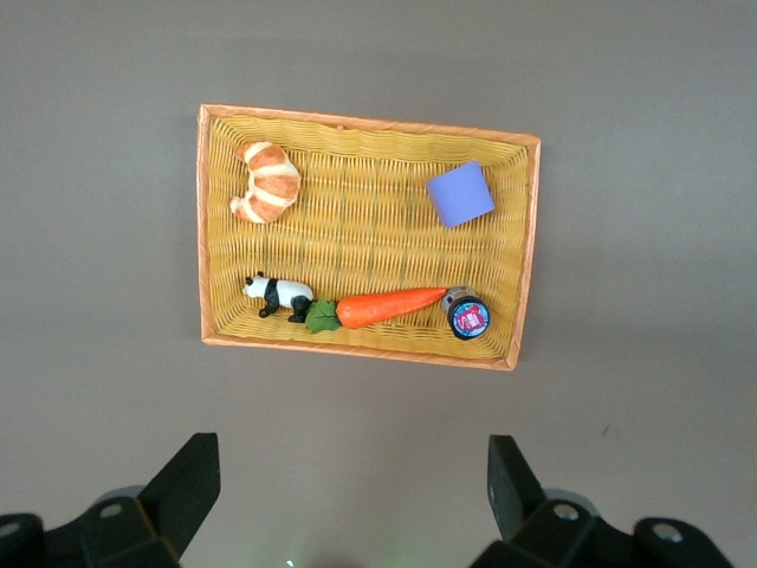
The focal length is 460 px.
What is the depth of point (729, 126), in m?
0.583
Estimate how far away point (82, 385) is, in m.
0.645
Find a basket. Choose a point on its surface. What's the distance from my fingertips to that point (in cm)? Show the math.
Where the fingertips would meet: pixel (353, 462), depth ≈ 16.4 cm
Basket: pixel (361, 231), depth ≈ 60.4 cm
Forward = object depth − fingertip depth = 60.4 − 16.4 = 44.0 cm
Right of the fingertips ≈ -1.7 cm
Down from the fingertips ≈ -13.8 cm
Distance = √(forward² + right² + down²) = √(44.0² + (-1.7)² + (-13.8)²) = 46.1 cm
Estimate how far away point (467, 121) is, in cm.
58.2
